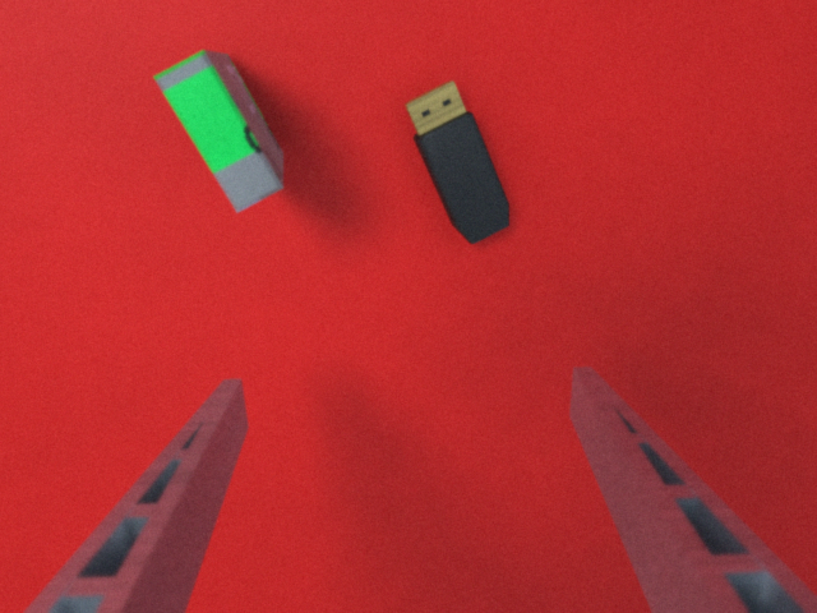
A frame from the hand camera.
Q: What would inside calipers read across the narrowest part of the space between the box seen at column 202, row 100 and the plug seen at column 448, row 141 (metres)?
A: 0.03 meters
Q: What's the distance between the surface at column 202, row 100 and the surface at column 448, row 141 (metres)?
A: 0.07 meters
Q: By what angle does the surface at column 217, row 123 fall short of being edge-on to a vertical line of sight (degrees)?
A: 90°
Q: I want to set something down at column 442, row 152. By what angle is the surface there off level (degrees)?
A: 0°
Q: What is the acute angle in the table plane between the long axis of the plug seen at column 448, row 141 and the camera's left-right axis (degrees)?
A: 65°
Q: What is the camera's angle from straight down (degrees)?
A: 23°
